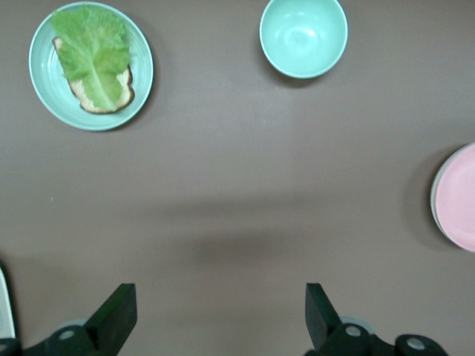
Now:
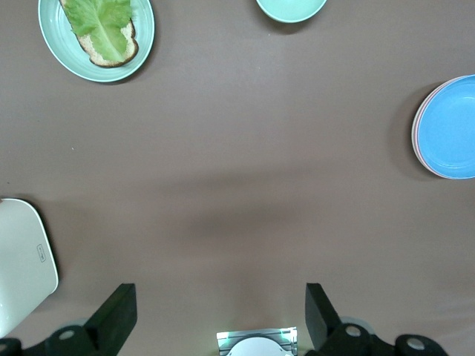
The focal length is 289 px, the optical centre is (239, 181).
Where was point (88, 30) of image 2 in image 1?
[81, 75]
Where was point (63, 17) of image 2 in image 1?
[56, 61]
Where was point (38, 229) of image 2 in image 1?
[1, 291]
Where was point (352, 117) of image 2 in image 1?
[365, 178]
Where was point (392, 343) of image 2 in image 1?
on the gripper
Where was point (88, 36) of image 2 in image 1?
[80, 82]
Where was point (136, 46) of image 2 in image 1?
[132, 93]
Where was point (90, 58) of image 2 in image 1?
[81, 104]
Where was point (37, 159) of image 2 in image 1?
[10, 209]
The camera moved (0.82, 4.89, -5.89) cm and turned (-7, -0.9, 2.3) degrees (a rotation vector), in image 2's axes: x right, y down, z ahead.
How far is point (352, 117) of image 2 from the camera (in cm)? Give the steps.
In image 1: (365, 178)
Lens distortion: small
Without the rotation = (365, 178) rotated by (7, 0.9, -2.3) degrees = (371, 137)
Parallax in y = 137 - 117 = 20 px
Pixels from centre = 137 - 181 = -44 px
Depth = (focal length · move down - pixels from centre · move ahead) / parallax = (289 · 4.89 - (-44) · (-5.89)) / 20 = (1413.21 - 259.16) / 20 = 1154.05 / 20 = 57.7 cm
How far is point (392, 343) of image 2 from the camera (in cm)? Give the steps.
In image 1: it moves with the camera, so can't triangulate
Depth by eye ≈ 67.5 cm
